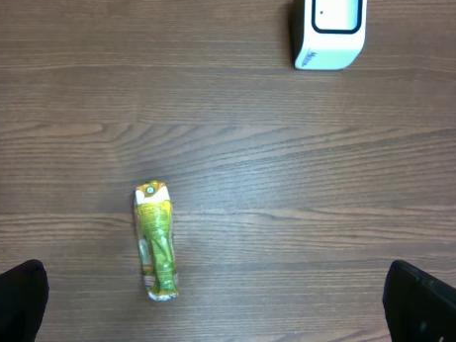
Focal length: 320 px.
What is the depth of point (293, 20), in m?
0.503
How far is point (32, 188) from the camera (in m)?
0.416
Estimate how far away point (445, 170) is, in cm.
50.0
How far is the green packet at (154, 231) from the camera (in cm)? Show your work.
True span ~ 13.8 cm
Edges: (150, 182), (160, 300)
Span in pixels = sqrt((160 - 150)**2 + (300 - 182)**2) = 118 px
Distance = focal length * true span / span in pixels = 320 * 13.8 / 118 = 37.4 cm
